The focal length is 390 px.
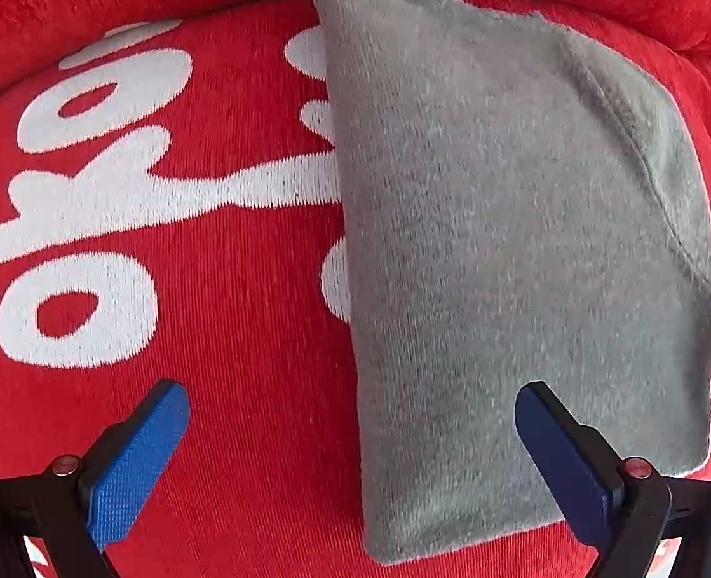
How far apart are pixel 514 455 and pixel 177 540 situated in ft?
0.566

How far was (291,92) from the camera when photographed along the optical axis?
198mm

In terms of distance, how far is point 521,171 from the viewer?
0.145 m

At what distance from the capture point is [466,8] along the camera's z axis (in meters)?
0.181

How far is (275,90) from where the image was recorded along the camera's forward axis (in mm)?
198

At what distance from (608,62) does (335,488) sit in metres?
0.280

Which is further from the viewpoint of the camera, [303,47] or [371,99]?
[303,47]

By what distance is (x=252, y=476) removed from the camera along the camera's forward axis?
0.170m

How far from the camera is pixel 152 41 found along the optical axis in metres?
0.204

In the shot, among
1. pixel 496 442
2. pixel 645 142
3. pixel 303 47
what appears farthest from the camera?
pixel 303 47

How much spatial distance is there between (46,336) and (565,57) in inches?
13.09

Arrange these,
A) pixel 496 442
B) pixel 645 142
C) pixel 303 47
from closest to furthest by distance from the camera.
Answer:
1. pixel 496 442
2. pixel 645 142
3. pixel 303 47

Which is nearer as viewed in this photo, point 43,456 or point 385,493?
point 385,493

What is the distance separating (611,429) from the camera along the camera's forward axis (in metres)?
0.145

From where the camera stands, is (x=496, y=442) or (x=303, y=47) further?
(x=303, y=47)

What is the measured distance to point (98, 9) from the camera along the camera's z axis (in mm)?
148

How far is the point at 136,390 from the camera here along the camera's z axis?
0.170 meters

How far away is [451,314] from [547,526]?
0.159 meters

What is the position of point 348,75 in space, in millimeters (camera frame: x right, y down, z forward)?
(-3, -89, 147)

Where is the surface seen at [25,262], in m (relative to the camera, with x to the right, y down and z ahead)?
(-0.198, -0.013, 0.173)

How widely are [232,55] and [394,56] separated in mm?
119

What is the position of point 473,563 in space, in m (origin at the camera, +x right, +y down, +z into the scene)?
(0.066, 0.154, 0.173)

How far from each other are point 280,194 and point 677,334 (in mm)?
216
